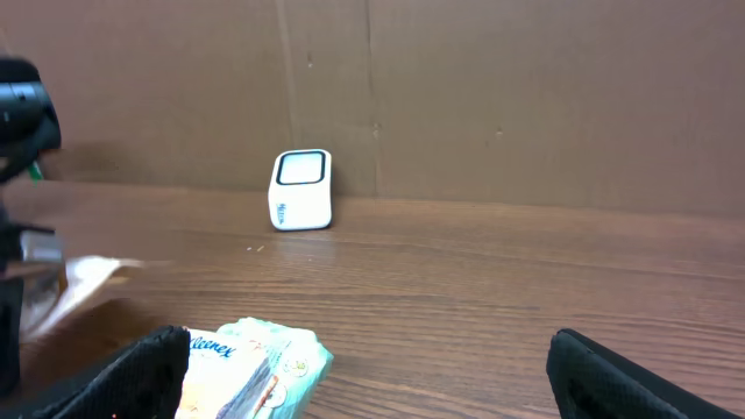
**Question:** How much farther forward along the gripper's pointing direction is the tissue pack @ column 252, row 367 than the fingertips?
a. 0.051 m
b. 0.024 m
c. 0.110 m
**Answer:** a.

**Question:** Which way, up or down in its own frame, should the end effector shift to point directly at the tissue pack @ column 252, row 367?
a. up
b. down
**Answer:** b.

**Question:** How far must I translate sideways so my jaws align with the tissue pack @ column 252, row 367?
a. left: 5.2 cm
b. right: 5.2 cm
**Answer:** a.

